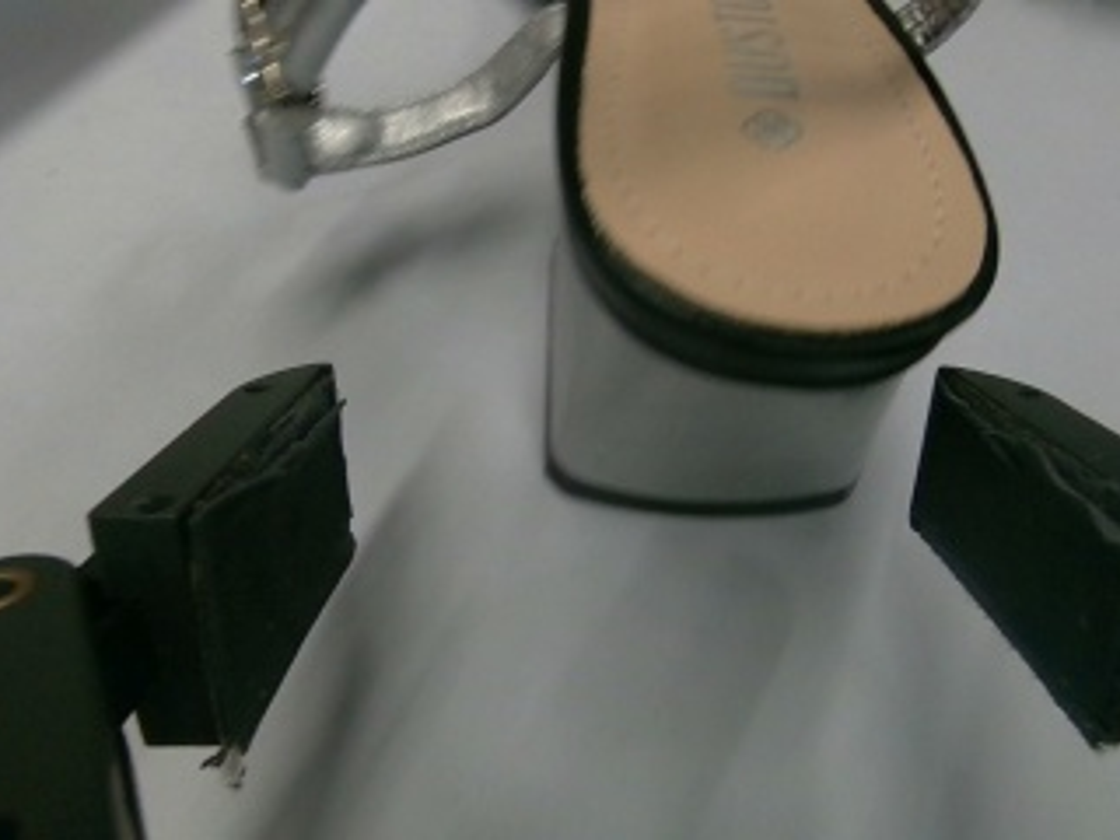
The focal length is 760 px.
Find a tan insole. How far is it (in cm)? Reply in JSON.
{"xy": [782, 194], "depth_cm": 8.5}
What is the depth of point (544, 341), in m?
0.135
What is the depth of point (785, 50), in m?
0.099
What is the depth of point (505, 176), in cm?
15.2
